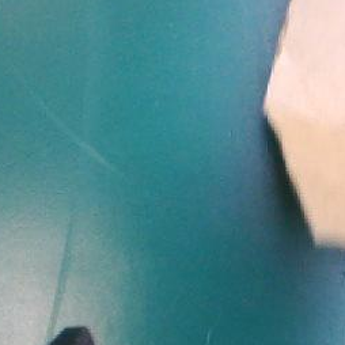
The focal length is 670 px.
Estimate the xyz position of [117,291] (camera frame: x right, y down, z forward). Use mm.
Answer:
(-25, 54, 303)

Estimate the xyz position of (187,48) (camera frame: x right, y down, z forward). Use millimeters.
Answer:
(7, -57, 309)

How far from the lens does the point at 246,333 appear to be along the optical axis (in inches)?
11.50

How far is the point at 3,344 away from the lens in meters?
0.309

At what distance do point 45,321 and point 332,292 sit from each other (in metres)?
0.129

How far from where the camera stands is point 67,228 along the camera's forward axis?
31.0cm

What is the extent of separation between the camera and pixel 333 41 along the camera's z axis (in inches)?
11.75

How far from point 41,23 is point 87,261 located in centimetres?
11.3

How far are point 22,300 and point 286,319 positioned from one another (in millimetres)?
119

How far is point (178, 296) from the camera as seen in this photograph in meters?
0.299

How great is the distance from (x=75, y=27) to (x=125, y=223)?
0.094m

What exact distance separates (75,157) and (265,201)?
90 millimetres

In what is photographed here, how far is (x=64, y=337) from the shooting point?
113 millimetres

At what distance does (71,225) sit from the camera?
310 millimetres

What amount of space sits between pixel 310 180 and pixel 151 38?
0.100 metres

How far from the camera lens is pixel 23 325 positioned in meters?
0.308

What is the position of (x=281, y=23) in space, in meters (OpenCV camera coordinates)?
(0.049, -0.067, 0.303)

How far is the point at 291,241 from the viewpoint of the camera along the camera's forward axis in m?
0.293
